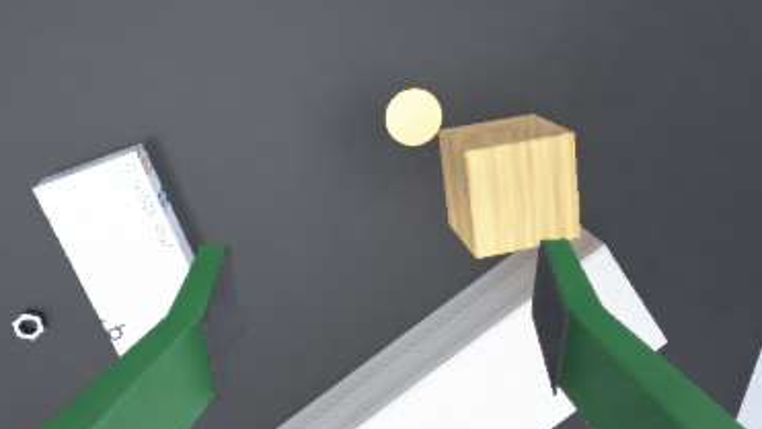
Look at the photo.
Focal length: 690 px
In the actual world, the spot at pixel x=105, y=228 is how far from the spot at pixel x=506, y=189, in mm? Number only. 145
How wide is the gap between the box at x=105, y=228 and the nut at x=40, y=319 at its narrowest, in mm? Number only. 23
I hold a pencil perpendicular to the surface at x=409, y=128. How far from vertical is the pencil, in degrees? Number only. 0
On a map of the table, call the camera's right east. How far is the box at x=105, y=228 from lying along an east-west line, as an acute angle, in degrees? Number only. 71
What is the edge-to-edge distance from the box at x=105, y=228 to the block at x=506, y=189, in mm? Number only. 100
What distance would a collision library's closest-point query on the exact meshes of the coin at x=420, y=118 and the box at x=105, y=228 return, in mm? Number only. 89
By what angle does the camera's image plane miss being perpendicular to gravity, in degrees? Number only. 20
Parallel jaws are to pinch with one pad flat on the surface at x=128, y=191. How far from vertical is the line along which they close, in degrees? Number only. 0
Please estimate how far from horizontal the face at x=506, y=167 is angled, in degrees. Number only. 0
